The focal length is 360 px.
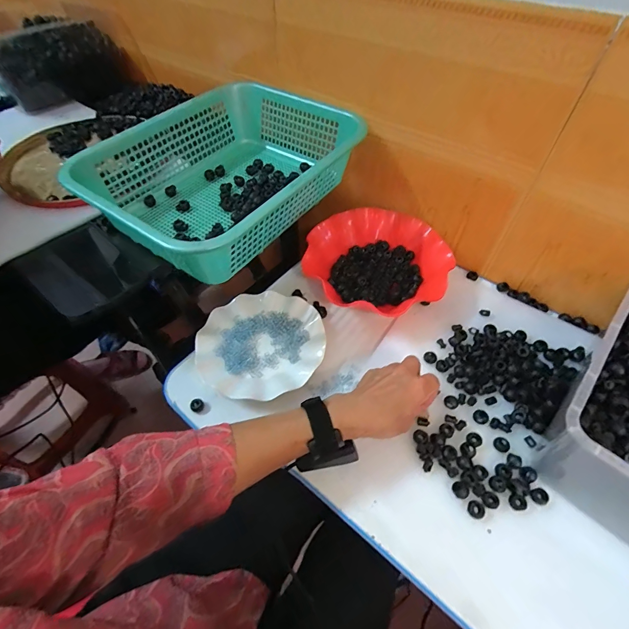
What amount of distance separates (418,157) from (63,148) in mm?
668

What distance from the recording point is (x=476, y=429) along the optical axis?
0.447 metres

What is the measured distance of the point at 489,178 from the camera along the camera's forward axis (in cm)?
51.1

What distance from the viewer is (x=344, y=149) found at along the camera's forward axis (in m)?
0.505

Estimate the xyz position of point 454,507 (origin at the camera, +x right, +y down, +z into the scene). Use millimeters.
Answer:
(153, 212, 398)

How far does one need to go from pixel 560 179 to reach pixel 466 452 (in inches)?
14.23

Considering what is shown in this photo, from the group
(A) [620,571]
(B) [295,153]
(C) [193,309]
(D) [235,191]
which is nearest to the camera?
(A) [620,571]

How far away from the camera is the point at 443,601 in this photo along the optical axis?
1.179 feet

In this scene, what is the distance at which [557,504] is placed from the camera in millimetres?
398

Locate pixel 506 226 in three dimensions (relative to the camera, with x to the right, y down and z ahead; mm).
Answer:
(285, -130, 538)

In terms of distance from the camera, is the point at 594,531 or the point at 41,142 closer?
the point at 594,531

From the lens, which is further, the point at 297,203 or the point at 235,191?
the point at 235,191

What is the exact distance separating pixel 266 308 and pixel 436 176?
337mm

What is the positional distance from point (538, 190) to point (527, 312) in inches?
7.14

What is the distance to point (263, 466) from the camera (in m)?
0.351

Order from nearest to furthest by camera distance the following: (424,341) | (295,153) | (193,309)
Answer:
(424,341), (295,153), (193,309)

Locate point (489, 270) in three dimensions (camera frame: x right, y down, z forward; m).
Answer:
(0.290, -0.074, 0.602)

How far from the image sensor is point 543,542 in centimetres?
38.4

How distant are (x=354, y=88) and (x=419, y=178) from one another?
1.048ft

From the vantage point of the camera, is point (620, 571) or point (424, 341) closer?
point (620, 571)

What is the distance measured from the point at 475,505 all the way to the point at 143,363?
1.166 meters

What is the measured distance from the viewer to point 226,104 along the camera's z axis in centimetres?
64.1

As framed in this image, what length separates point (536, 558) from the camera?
378 millimetres
